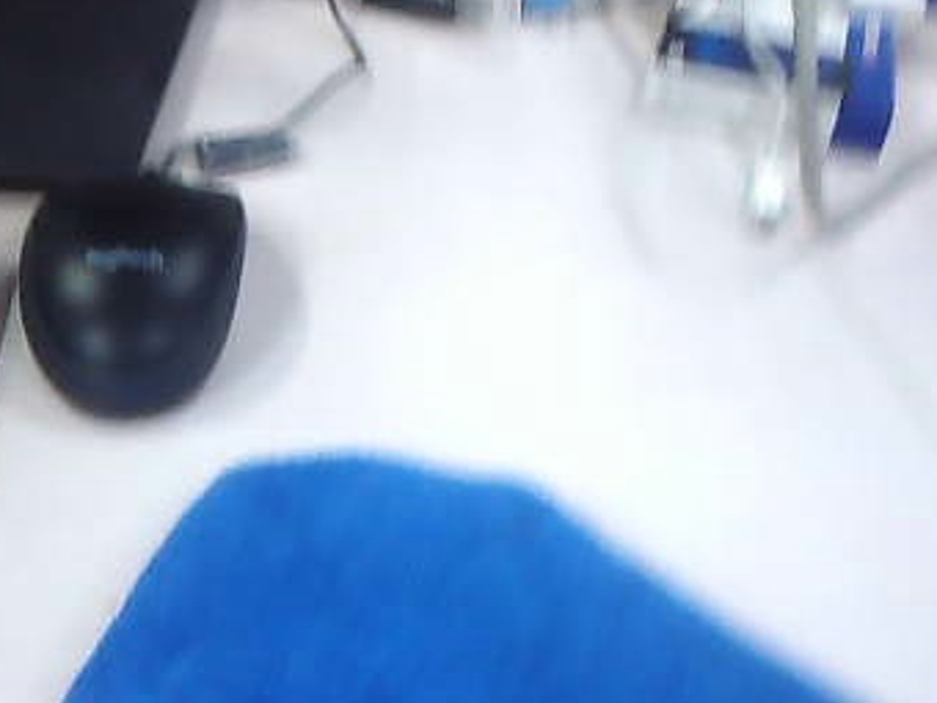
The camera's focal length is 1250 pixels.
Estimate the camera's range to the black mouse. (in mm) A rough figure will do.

334 mm.

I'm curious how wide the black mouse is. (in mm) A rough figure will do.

57 mm.

